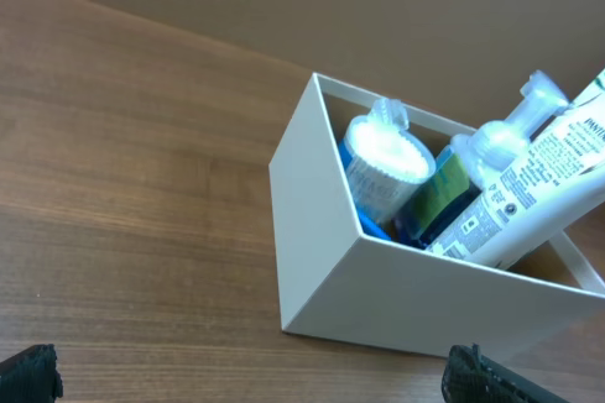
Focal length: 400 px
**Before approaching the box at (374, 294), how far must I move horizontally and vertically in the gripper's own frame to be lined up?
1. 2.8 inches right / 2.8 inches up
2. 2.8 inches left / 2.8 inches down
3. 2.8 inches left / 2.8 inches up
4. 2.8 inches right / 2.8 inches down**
4

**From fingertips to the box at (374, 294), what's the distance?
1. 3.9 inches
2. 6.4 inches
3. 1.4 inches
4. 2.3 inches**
2

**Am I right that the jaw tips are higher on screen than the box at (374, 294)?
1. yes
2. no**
2

